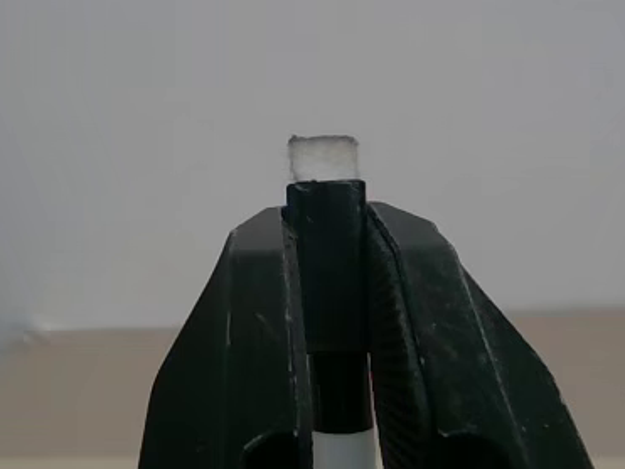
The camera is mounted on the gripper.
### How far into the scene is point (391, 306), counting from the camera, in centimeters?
That's 7.4 cm.

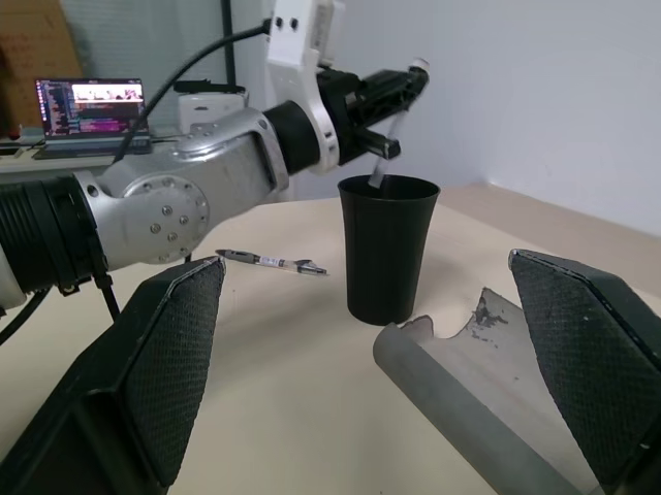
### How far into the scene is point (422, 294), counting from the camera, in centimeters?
That's 39.5 cm.

